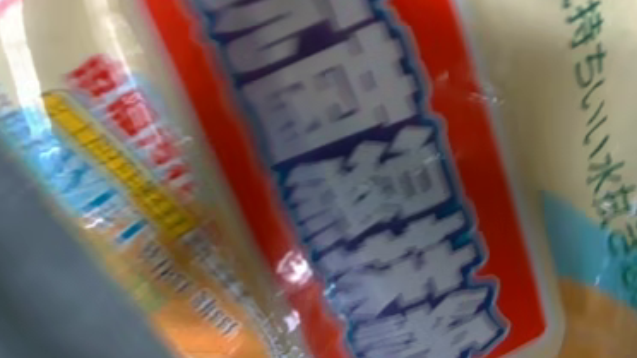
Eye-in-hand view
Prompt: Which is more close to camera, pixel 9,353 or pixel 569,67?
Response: Pixel 569,67.

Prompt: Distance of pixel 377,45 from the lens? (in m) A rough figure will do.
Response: 0.08 m.

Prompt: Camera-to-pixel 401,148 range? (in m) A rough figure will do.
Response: 0.09 m.

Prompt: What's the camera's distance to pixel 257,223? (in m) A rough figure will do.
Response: 0.09 m.

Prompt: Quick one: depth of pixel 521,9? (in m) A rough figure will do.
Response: 0.08 m.

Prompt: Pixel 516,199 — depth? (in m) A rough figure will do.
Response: 0.09 m.

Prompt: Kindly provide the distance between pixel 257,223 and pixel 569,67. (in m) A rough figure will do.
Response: 0.06 m.

